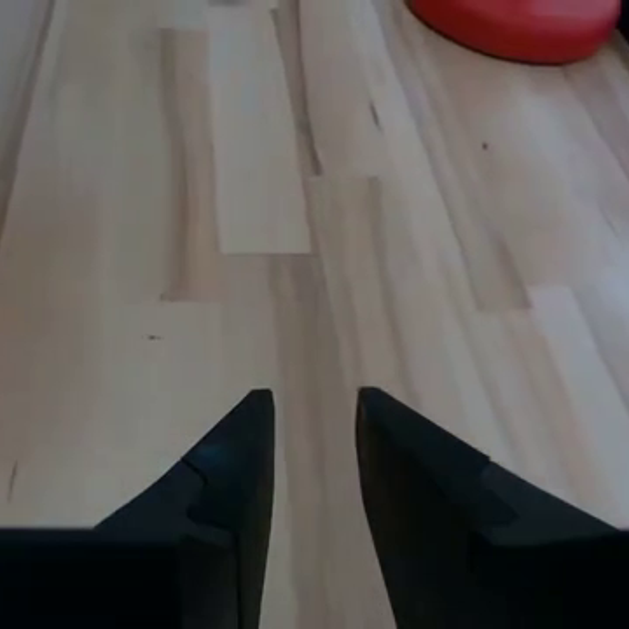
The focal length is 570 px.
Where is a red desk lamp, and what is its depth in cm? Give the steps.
Pixel: (532, 32)
Opposite edges: (439, 32), (610, 32)
Size in pixels = 610 - 439 = 171 px
Physical size ~ 10.9 cm
Distance from the camera = focal length * physical size / size in pixels = 570 * 10.9 / 171 = 36.3 cm
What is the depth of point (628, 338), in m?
0.247
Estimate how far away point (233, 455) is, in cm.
7.6
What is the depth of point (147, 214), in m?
0.257
